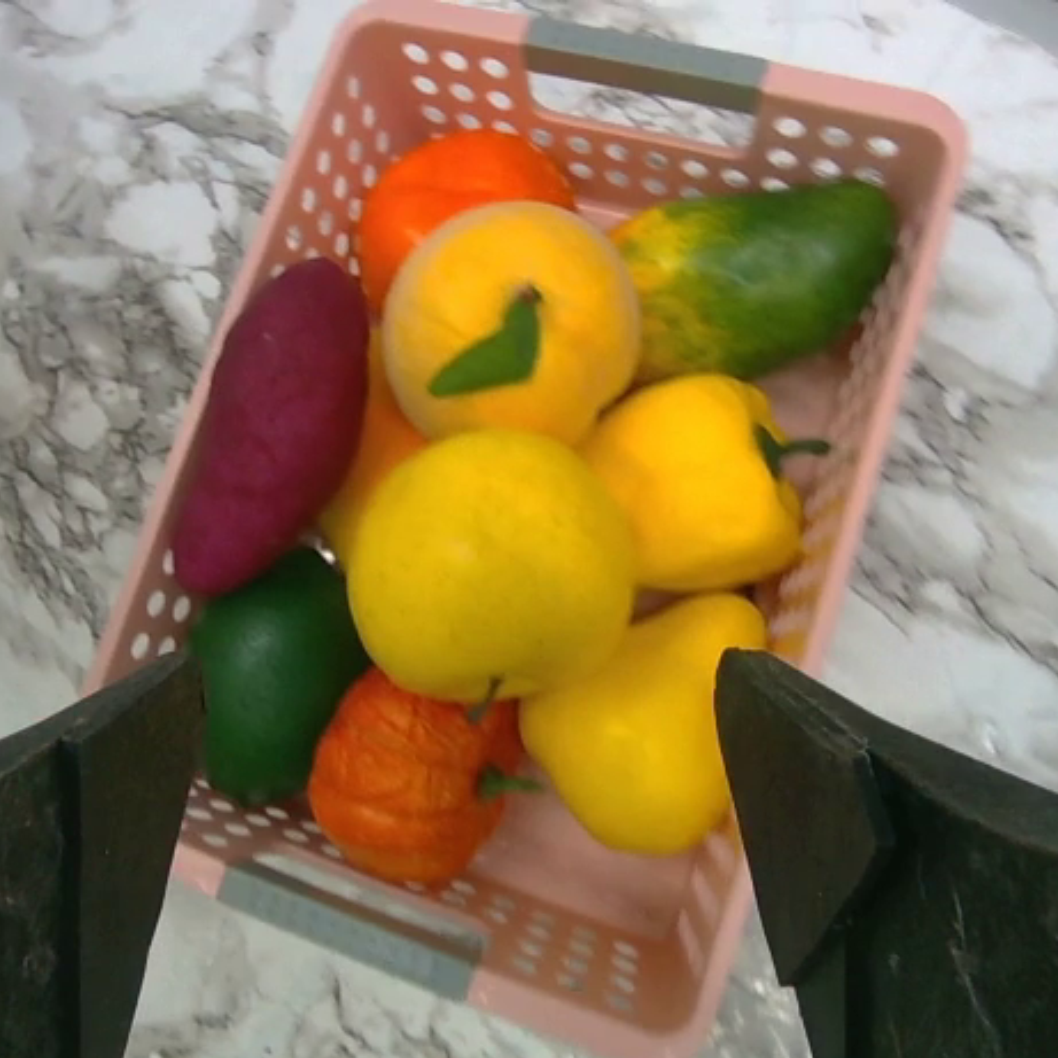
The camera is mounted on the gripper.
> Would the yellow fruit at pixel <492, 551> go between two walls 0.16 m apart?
Yes
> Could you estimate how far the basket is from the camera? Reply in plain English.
Depth: 0.297 m.
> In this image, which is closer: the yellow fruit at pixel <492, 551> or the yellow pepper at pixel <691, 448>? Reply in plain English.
Looks like the yellow fruit.
